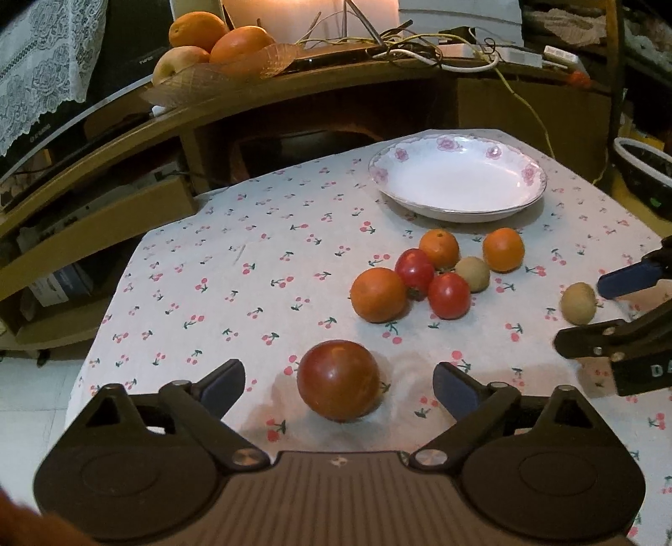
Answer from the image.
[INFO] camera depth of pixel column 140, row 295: 261 millimeters
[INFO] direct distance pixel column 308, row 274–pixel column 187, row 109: 263 millimeters
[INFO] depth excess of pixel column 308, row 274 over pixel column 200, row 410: 169 millimeters
